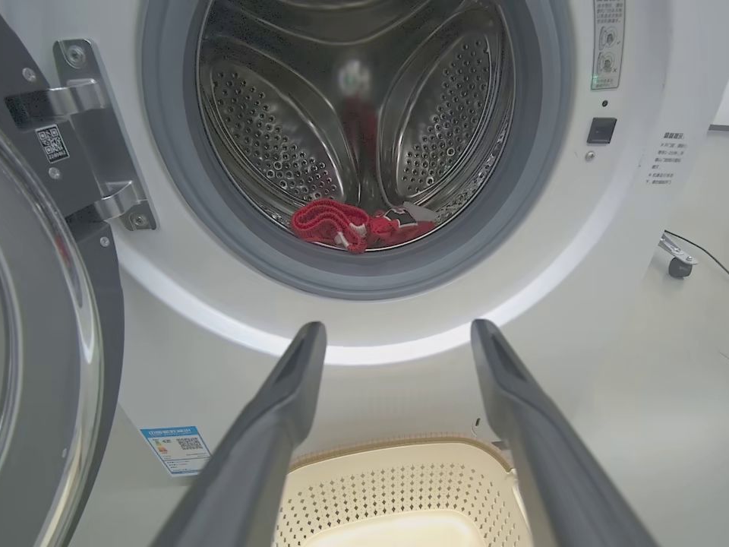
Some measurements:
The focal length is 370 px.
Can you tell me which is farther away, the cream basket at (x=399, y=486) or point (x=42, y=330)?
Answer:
The cream basket at (x=399, y=486)
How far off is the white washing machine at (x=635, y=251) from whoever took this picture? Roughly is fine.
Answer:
~33 cm
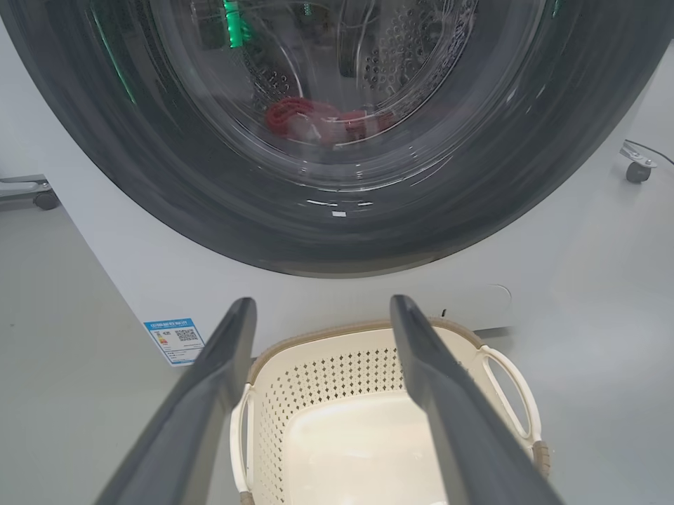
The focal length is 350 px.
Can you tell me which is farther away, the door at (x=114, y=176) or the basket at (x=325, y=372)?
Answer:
The basket
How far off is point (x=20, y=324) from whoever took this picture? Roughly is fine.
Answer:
~58 cm
